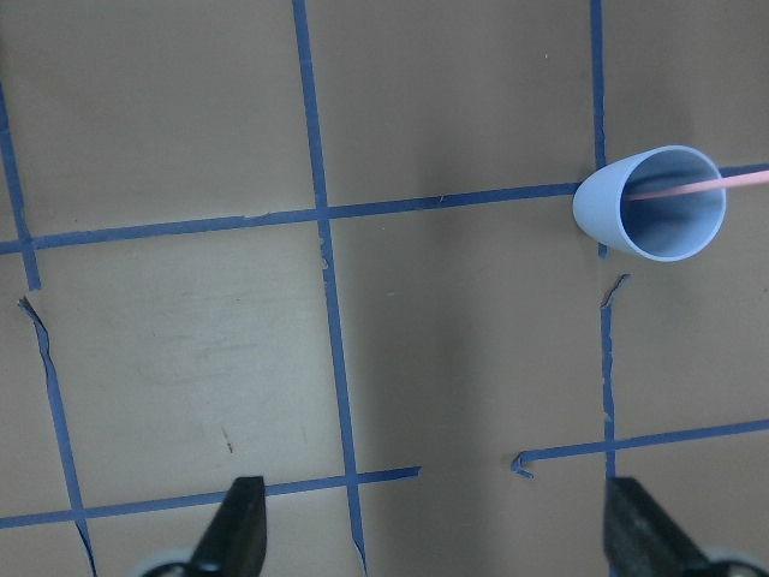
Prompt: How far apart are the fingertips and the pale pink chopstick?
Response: Estimated at 34.9 centimeters.

